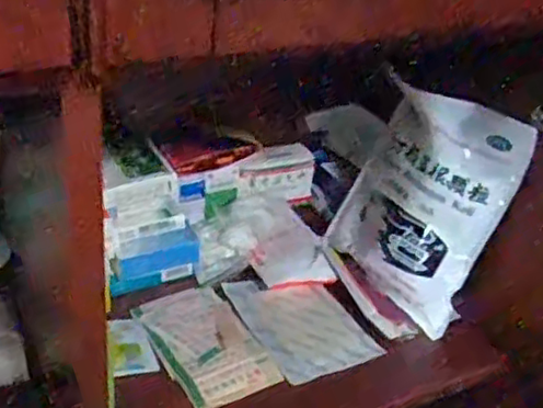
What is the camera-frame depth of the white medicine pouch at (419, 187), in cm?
69.5
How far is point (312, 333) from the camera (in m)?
0.66
